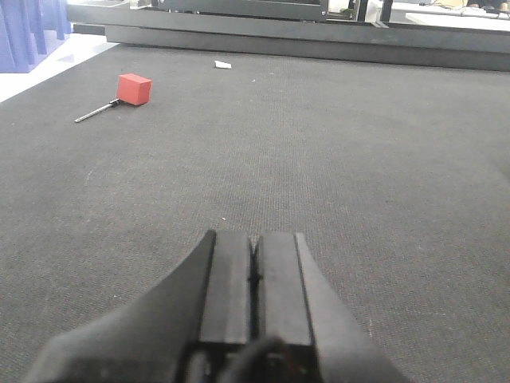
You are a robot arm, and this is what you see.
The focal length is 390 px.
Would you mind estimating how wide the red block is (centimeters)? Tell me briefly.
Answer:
5.0 cm or so.
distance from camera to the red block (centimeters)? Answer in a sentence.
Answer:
It's 59.7 cm away.
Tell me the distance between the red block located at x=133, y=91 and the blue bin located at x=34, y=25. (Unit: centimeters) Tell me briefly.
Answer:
About 42.2 cm, straight-line.
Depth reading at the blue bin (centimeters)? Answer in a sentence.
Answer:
The camera is 84.6 cm from the blue bin.
